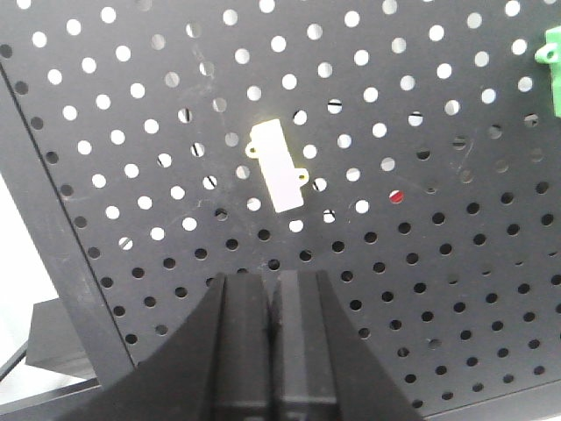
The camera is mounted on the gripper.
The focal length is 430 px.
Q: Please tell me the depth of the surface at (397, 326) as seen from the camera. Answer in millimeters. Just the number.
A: 214
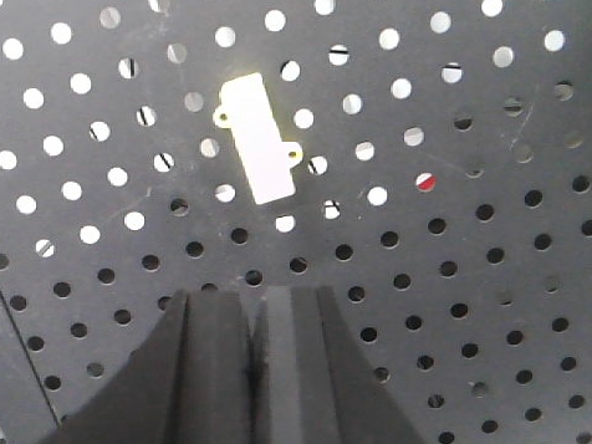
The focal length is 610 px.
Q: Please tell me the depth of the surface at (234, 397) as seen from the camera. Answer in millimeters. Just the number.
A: 86
